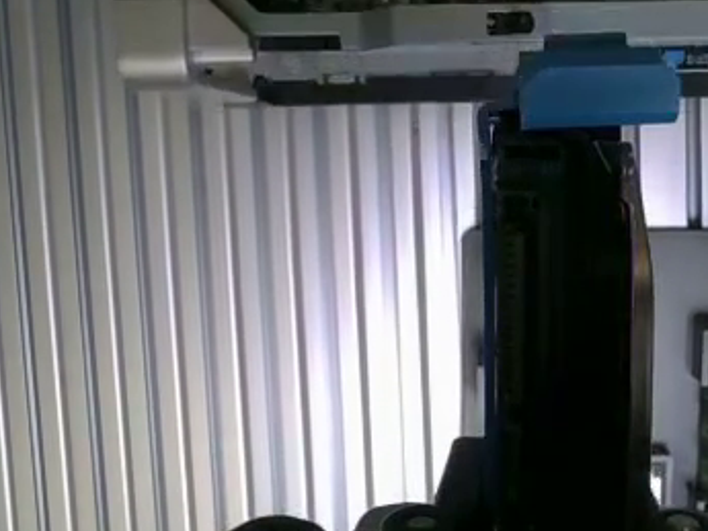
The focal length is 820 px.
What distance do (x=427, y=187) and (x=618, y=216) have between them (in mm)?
409

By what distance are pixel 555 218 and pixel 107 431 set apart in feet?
1.651

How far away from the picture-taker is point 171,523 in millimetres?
573

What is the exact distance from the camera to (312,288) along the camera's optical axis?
21.24 inches

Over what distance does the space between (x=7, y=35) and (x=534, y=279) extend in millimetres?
506

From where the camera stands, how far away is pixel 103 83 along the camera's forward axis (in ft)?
1.756

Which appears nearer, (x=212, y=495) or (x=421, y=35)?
(x=421, y=35)

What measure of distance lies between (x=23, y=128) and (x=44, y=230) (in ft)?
0.218

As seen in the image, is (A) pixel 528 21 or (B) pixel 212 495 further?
(B) pixel 212 495

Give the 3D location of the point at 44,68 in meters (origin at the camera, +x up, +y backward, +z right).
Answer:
(0.125, -0.537, -0.194)

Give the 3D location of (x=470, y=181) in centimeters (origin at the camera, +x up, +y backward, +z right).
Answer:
(5.4, -51.8, 7.5)

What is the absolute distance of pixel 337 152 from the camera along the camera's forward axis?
20.68 inches

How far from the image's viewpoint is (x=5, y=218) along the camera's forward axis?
1.820ft

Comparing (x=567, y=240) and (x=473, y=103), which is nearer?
(x=567, y=240)

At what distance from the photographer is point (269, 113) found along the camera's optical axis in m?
0.527

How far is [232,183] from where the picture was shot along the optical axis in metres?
0.536

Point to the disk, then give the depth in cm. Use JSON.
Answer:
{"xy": [563, 312], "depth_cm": 11.7}

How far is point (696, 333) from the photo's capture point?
1.665 ft
